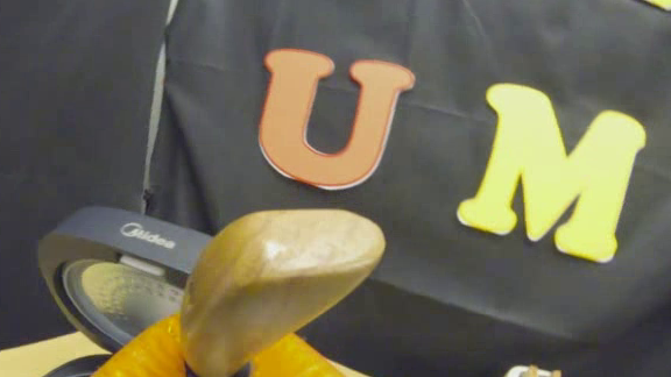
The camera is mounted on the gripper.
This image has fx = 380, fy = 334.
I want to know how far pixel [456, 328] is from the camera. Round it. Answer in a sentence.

The estimated depth of pixel [456, 328] from the camera is 71 cm.

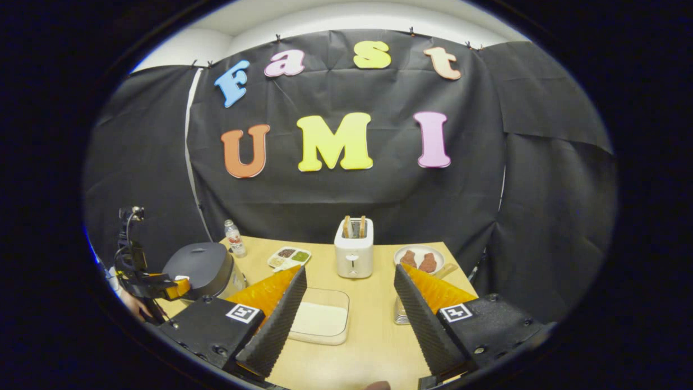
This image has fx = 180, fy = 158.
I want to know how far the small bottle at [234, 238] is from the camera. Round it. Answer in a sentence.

The estimated depth of the small bottle at [234, 238] from the camera is 64 cm.

